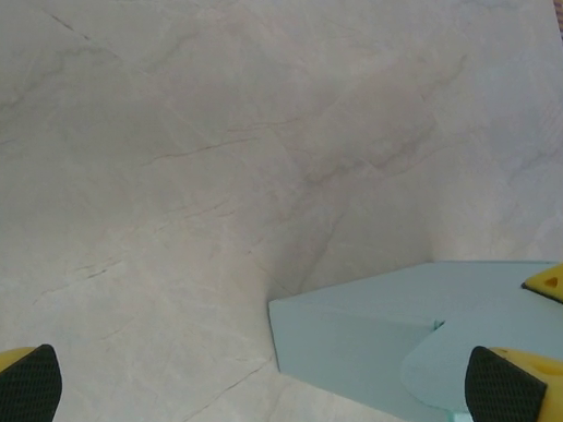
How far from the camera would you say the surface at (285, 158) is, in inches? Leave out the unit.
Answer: 10.1
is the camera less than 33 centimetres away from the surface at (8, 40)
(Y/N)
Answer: Y.
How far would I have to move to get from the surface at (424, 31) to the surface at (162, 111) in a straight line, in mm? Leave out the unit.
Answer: 260
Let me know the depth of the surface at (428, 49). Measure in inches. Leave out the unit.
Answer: 14.4
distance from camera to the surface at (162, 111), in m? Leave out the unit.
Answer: 0.213
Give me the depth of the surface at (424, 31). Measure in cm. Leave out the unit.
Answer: 36.7
